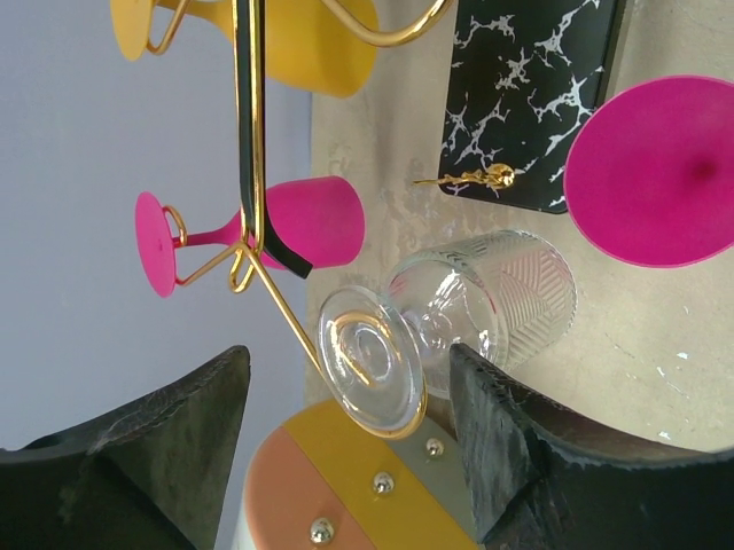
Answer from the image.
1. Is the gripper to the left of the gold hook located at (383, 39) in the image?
yes
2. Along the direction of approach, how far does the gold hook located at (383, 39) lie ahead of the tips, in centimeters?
6.9
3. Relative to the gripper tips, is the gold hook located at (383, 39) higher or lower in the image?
higher
